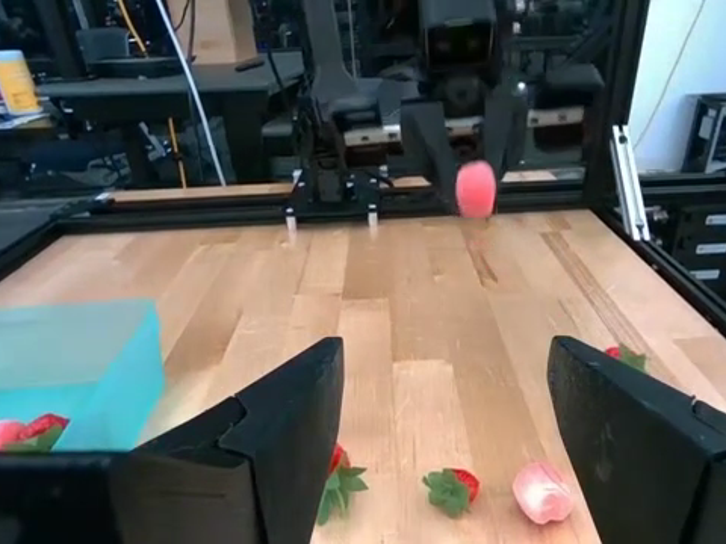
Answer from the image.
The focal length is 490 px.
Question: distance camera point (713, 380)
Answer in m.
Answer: 0.341 m, roughly.

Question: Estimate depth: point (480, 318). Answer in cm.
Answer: I'd estimate 43.9 cm.

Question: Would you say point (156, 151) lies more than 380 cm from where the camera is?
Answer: no

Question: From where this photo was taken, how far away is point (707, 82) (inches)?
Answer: The camera is 112.2 in from point (707, 82).

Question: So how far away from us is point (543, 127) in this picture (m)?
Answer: About 0.348 m.

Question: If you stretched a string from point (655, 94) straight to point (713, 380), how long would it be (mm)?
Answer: Somewhere around 3230 mm.

